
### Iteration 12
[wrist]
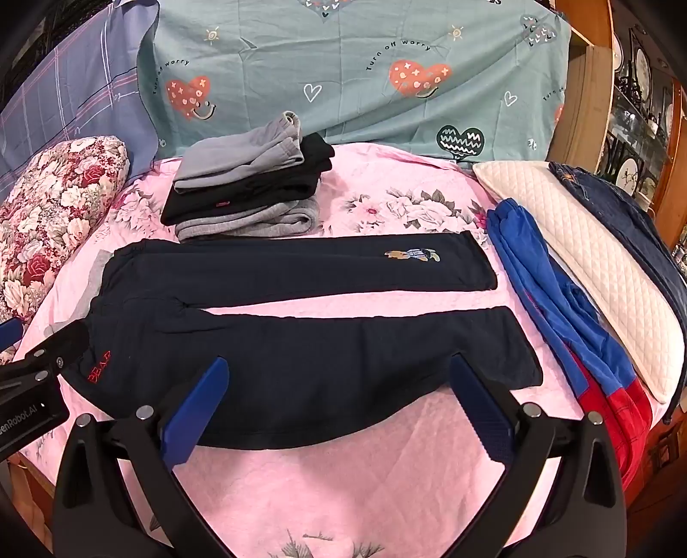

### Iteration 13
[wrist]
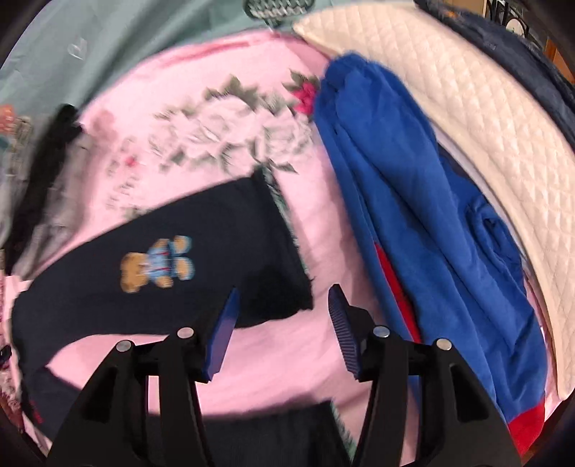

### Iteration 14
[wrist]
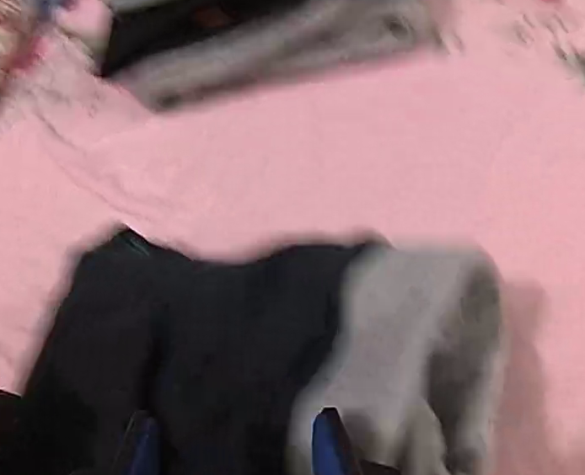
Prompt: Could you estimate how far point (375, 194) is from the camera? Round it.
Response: around 30 cm

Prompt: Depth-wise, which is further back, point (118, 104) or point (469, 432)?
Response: point (118, 104)

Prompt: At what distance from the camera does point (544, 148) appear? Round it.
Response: around 27 cm

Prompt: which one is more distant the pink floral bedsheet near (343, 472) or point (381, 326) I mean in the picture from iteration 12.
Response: point (381, 326)

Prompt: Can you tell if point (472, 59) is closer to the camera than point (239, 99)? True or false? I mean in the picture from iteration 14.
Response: true

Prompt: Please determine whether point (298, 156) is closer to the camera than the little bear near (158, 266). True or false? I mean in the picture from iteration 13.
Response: false

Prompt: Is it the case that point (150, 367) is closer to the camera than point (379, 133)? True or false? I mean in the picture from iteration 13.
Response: true

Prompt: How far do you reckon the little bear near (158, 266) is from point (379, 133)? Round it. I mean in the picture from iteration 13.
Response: around 24 cm

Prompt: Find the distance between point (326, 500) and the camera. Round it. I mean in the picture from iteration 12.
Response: around 16 cm

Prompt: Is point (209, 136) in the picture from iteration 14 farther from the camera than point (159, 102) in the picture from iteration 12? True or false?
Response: false

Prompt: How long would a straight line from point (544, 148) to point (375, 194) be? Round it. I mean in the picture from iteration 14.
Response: around 10 cm

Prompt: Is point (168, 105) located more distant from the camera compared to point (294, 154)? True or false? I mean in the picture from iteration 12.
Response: true

